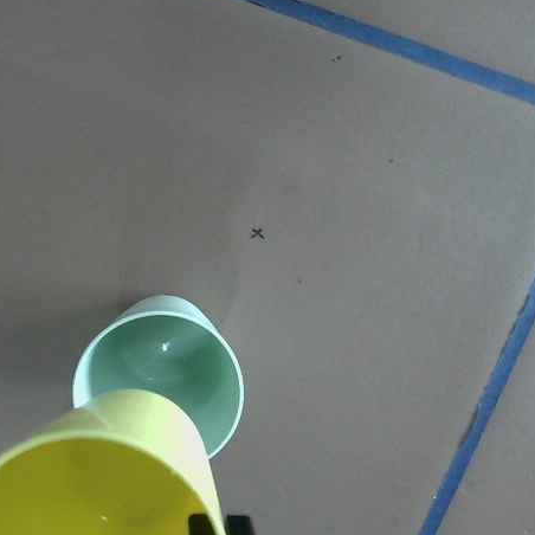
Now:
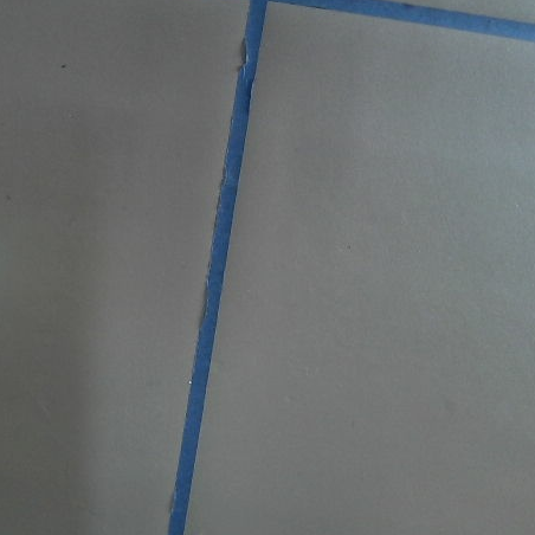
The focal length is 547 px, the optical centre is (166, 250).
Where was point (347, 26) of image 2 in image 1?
out of view
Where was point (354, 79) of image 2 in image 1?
out of view
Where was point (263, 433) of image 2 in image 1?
out of view
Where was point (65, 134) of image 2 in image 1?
[375, 229]
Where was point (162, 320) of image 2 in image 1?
[424, 432]
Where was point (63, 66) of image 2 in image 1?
[390, 161]
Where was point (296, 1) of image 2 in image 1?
out of view
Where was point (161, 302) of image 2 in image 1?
[427, 415]
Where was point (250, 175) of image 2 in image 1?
out of view
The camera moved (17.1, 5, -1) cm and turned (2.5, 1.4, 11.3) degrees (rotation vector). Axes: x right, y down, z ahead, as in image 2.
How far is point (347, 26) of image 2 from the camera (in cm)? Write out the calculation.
Same point in image 1: out of view, so can't triangulate
Depth by eye ≈ 32.8 cm
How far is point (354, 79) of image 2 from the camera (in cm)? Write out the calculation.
Same point in image 1: out of view, so can't triangulate
Depth by eye ≈ 33.1 cm
